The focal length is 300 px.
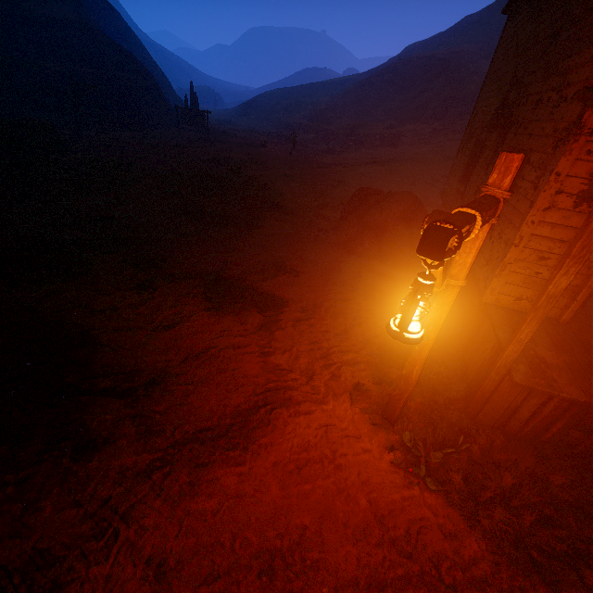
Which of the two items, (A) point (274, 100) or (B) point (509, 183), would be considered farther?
(A) point (274, 100)

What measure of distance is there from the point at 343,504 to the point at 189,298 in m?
4.41

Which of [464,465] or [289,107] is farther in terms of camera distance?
[289,107]

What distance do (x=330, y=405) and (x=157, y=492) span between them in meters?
2.28

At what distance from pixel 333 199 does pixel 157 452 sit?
12.8 m

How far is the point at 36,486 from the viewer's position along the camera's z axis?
2979 millimetres

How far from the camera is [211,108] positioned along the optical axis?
7900 cm

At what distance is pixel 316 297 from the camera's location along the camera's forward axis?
6586 millimetres

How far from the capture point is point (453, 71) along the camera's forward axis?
1232 inches

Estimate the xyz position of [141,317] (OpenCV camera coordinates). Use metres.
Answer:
(-2.79, 0.37, 5.33)

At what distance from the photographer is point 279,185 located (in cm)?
1502

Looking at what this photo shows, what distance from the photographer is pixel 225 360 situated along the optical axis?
470 cm

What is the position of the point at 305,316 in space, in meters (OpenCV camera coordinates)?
(0.18, 0.40, 5.94)

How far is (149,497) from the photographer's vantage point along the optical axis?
302 cm

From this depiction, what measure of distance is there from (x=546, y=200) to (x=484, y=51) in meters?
43.9

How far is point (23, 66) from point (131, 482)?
95.3 feet

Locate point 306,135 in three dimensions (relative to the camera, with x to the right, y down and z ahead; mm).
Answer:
(1147, -18960, 34969)

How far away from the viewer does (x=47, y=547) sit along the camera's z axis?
261 centimetres

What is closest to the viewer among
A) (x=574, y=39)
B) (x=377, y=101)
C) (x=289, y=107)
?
(x=574, y=39)

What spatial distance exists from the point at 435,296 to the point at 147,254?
7086mm

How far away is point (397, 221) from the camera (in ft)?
27.0

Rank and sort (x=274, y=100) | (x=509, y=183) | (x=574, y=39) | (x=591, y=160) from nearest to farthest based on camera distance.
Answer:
(x=509, y=183), (x=591, y=160), (x=574, y=39), (x=274, y=100)

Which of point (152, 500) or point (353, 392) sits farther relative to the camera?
point (353, 392)
